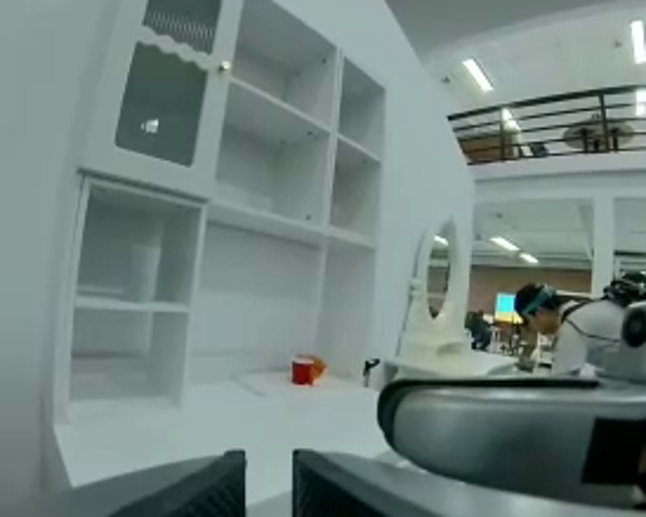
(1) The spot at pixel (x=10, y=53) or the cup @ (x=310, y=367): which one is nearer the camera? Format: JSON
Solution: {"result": "spot at pixel (x=10, y=53)"}
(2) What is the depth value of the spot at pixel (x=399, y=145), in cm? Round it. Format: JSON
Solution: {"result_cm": 182}
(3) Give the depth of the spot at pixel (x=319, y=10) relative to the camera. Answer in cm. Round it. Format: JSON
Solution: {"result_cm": 140}
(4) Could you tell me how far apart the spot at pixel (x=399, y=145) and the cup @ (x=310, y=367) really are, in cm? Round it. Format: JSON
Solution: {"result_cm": 125}
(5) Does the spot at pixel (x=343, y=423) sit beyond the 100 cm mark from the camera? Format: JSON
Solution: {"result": false}
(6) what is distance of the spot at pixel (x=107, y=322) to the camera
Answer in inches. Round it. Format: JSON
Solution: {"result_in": 32}
